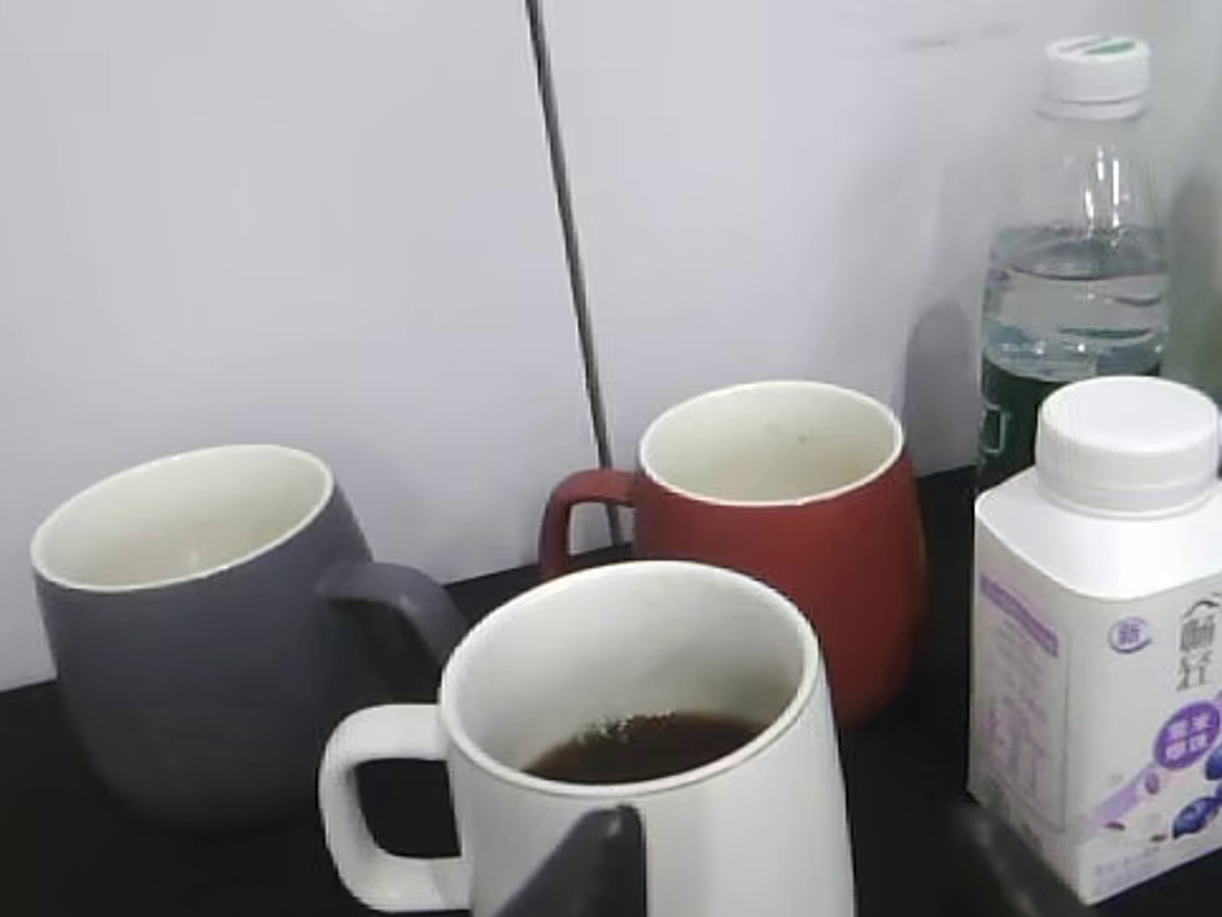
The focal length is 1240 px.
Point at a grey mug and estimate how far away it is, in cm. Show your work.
Position in the image: (198, 579)
Edges: (85, 750), (347, 505)
Apparent size = sqrt((347 - 85)^2 + (750 - 505)^2) = 359 px
Physical size ≈ 9.4 cm
Depth = focal length * physical size / apparent size = 1240 * 9.4 / 359 = 32.5 cm
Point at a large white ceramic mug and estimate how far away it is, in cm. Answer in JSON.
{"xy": [748, 865], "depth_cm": 23.7}
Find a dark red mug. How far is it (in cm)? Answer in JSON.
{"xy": [776, 481], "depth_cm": 38.3}
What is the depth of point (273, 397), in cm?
39.3
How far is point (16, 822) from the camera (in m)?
0.35
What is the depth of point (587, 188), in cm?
39.2
